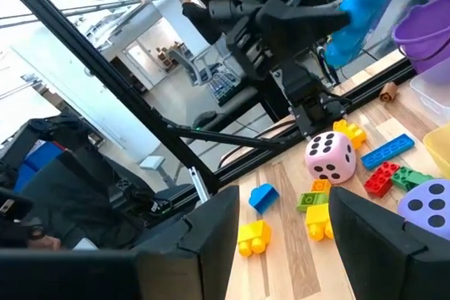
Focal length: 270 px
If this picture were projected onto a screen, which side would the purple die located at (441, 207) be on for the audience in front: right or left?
Right.

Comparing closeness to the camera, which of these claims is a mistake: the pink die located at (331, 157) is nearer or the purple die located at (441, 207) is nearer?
The pink die is nearer.

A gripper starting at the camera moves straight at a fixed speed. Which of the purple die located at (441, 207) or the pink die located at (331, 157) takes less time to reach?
The purple die.

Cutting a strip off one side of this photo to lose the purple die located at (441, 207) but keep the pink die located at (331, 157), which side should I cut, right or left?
Right.

